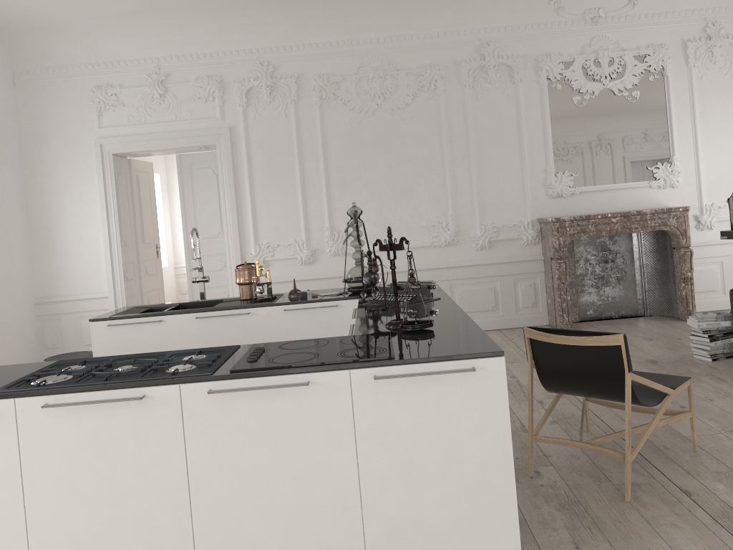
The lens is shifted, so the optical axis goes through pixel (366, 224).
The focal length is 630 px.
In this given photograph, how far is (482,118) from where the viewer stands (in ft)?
23.9

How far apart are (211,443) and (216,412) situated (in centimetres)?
12

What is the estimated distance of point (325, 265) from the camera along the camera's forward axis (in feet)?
24.0

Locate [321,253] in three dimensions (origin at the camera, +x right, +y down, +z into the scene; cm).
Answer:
(-52, 34, 731)

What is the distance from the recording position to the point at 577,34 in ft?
23.8

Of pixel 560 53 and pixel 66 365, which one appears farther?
pixel 560 53

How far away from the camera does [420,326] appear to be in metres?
2.85

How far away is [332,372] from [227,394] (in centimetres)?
40

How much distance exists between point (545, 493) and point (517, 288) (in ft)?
14.2

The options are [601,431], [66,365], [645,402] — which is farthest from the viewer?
[601,431]

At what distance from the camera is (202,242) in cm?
789

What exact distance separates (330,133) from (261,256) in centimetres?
162

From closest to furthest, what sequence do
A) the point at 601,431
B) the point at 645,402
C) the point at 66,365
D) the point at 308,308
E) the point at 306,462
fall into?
the point at 306,462, the point at 66,365, the point at 645,402, the point at 601,431, the point at 308,308

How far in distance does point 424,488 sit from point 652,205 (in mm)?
5939

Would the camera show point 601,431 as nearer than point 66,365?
No

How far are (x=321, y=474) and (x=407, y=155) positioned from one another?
5.28 m

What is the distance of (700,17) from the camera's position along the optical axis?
7.24 m

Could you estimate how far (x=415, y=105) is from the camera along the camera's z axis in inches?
287

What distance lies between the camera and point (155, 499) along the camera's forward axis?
92.5 inches

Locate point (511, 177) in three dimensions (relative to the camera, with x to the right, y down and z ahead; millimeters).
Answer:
(1670, -534, 7288)

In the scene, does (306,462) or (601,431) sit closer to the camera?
(306,462)

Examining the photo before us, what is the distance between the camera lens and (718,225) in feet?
23.9

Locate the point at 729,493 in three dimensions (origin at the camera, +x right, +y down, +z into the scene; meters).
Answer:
(1.68, 1.25, 2.93)
